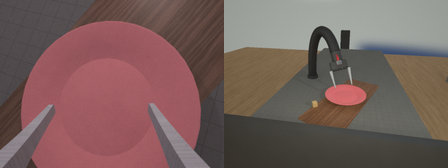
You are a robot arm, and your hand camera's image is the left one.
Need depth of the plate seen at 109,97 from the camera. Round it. 22 cm
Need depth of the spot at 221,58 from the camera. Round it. 21 cm
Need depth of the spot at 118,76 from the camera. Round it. 22 cm
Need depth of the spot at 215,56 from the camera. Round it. 21 cm
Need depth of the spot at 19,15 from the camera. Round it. 28 cm
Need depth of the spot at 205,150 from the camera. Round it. 19 cm
